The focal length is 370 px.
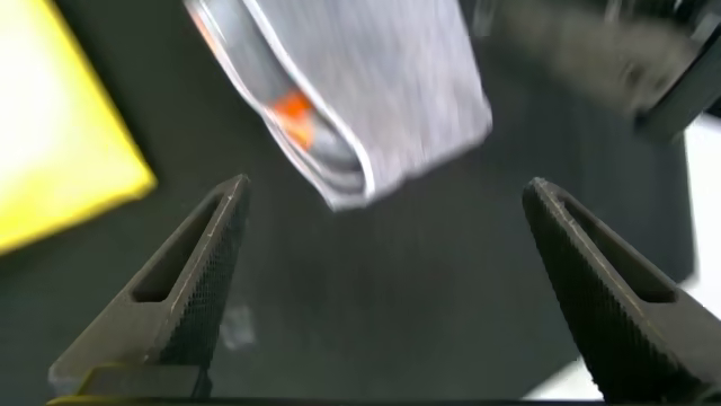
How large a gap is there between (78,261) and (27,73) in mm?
102

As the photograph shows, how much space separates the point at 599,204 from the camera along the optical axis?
1.342 ft

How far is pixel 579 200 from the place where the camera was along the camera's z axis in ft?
1.295

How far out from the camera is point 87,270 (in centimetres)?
20.7

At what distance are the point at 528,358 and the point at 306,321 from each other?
242 millimetres

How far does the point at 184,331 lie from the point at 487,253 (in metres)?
0.309

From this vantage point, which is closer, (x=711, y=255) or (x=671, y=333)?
(x=671, y=333)

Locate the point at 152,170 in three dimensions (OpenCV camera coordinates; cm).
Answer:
(-12.3, -1.9, 22.1)

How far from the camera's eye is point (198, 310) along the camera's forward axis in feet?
0.264

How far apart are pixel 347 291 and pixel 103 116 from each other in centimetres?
19.1

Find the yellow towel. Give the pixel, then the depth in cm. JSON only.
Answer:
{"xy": [56, 147], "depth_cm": 16.4}

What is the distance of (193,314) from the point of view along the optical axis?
3.05 inches

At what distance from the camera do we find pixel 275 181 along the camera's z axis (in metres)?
0.253

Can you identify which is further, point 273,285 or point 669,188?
point 669,188

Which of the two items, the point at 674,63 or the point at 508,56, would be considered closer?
the point at 674,63

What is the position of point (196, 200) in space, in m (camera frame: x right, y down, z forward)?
(-0.100, -0.001, 0.231)

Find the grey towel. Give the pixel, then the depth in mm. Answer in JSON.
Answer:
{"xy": [372, 91], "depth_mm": 231}

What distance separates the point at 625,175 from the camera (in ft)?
1.412

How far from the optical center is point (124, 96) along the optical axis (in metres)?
0.213
